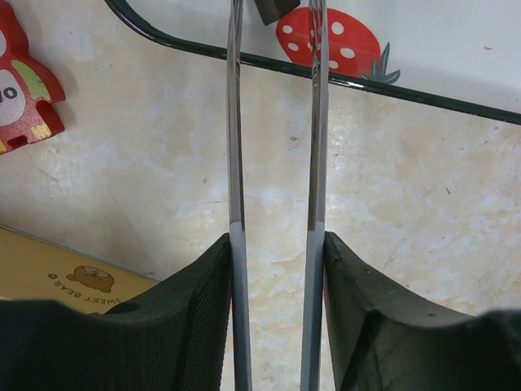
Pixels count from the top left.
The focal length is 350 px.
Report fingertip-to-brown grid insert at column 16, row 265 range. 0.152 m
